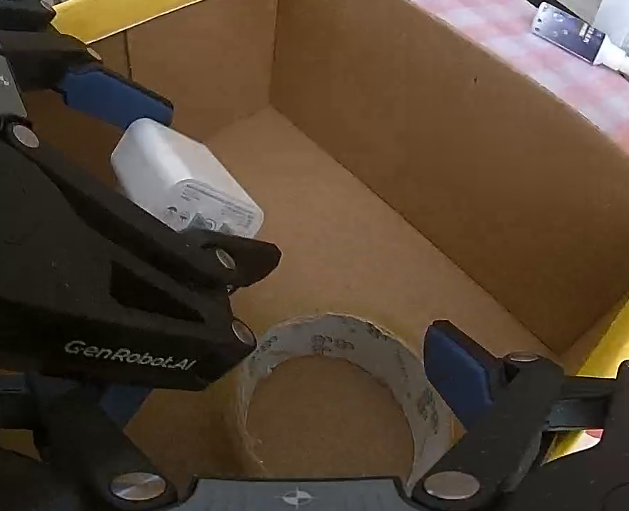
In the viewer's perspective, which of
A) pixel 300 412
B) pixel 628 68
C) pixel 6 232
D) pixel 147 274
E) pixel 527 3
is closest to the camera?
pixel 6 232

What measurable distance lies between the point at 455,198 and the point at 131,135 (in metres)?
0.150

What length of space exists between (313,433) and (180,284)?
12.2 cm

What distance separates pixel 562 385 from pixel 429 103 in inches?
6.84

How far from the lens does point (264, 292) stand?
252mm

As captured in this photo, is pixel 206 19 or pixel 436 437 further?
pixel 206 19

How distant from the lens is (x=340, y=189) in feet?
0.961

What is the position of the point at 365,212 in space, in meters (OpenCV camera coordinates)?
(0.028, -0.023, 0.285)

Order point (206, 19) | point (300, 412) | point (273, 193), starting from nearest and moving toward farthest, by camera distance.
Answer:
point (300, 412) < point (206, 19) < point (273, 193)

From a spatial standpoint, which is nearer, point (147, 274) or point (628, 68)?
point (147, 274)

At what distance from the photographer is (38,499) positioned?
2.03 inches

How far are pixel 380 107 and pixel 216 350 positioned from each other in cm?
18.1

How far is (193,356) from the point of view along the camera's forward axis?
0.363ft

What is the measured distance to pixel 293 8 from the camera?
26.9 centimetres

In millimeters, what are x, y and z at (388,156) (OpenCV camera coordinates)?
(38, -51, 271)

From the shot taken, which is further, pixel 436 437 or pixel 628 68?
pixel 628 68

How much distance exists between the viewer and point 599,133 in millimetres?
175

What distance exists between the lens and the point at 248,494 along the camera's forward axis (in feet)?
0.189

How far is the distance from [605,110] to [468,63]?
25.3cm

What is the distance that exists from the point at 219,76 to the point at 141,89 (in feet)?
0.352

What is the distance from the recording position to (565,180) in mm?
195

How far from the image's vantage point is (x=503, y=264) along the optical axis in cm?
24.3

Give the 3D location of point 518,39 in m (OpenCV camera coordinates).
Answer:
(0.187, -0.191, 0.429)
